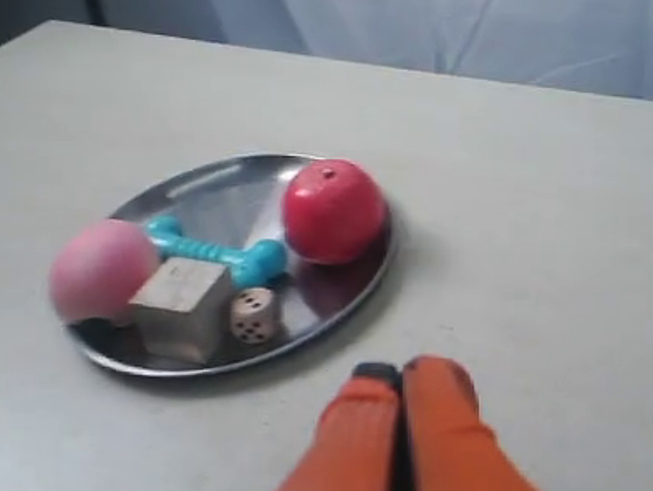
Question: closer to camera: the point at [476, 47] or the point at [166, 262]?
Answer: The point at [166, 262]

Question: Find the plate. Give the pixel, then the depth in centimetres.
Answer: [207, 189], 75 cm

